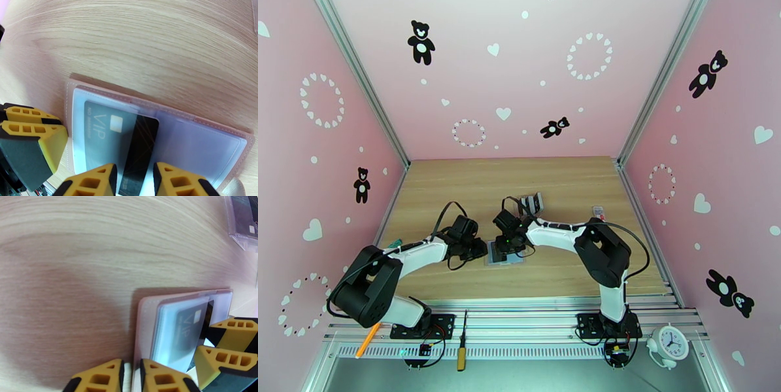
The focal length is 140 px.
Q1. how far away is the small tan-pink leather-like card holder at (199, 145) from pixel (223, 125)
(in mm) Roughly is fine. Digits only.
A1. 22

Q2. Of pixel (57, 9) and pixel (192, 22), which one is farther from the camera?
A2. pixel (57, 9)

Q3. How far from the camera would you say the small tan-pink leather-like card holder at (199, 145) is? (in mm) Roughly is fine. Digits only.
A3. 83

